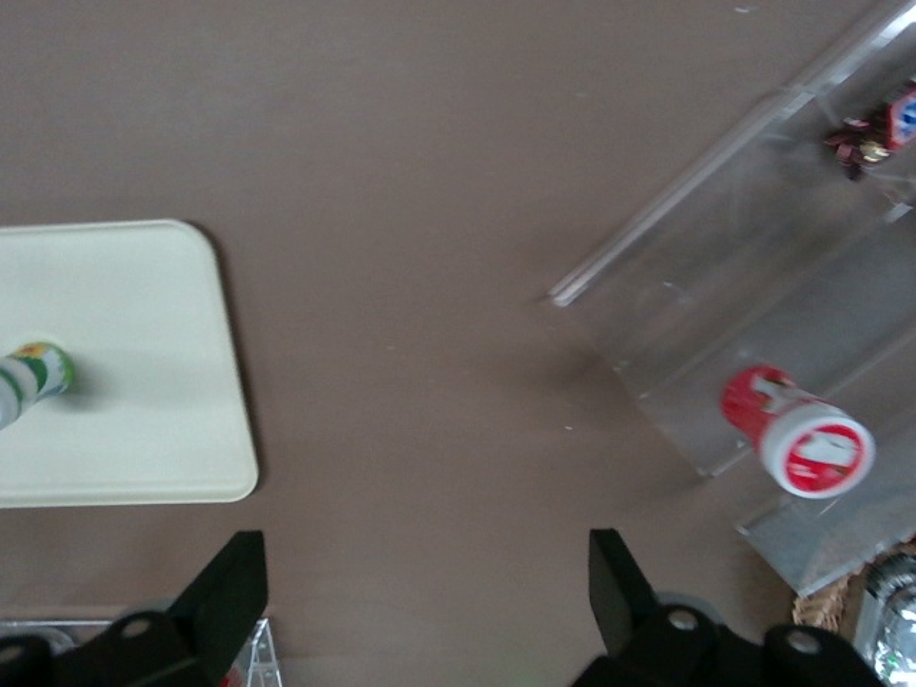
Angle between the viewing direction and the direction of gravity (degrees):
20
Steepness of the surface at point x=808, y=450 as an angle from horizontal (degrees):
0
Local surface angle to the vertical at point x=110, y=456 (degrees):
90
